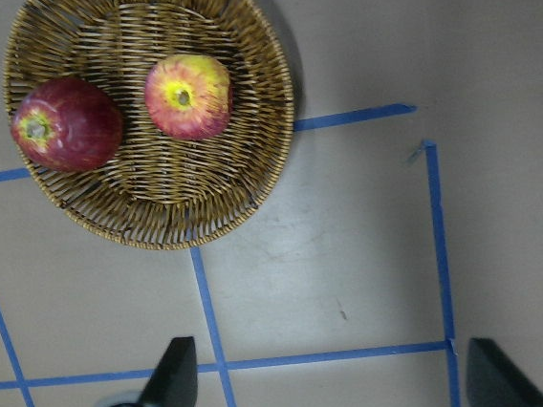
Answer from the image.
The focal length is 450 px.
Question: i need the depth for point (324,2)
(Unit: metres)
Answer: Approx. 0.376 metres.

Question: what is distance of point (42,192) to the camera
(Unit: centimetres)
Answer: Approx. 45.8 centimetres.

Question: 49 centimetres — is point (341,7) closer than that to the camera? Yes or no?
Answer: Yes.

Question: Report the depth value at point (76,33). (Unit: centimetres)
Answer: Approx. 40.4 centimetres.

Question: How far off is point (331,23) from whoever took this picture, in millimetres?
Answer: Approx. 379 millimetres.

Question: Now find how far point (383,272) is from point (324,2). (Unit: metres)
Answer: Approx. 0.255 metres.

